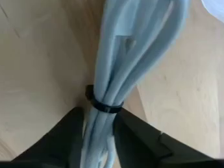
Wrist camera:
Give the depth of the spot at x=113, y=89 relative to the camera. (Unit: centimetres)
Roughly 8.9 cm.
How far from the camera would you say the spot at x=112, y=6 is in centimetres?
Roughly 7.5 cm.
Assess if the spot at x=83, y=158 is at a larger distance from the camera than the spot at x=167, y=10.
Yes.
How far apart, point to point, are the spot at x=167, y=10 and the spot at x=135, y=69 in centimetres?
Roughly 2.5 cm.
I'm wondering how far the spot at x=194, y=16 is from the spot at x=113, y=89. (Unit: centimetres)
Roughly 5.0 cm.
